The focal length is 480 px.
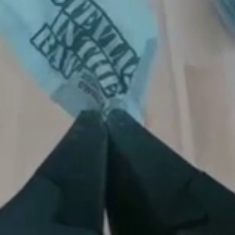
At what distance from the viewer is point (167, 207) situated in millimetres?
69

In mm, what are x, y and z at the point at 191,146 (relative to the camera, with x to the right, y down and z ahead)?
(52, 20, 372)

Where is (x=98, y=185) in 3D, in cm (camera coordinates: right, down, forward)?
(-0.3, 1.0, 7.5)

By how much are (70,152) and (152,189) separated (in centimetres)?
1.9

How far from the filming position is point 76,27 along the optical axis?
0.366 feet

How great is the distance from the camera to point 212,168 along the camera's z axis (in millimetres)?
376

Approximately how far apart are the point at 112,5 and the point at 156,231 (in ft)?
0.21

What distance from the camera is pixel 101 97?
111 millimetres

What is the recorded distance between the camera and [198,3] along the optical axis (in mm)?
449

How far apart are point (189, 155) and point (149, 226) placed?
302mm

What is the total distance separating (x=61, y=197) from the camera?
0.231 ft

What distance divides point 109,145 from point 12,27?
0.127 ft

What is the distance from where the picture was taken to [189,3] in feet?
1.45

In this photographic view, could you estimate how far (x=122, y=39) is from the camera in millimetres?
113

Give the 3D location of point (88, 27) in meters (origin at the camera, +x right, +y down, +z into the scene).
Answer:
(-0.007, -0.021, 0.112)

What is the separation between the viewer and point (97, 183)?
7.5 cm
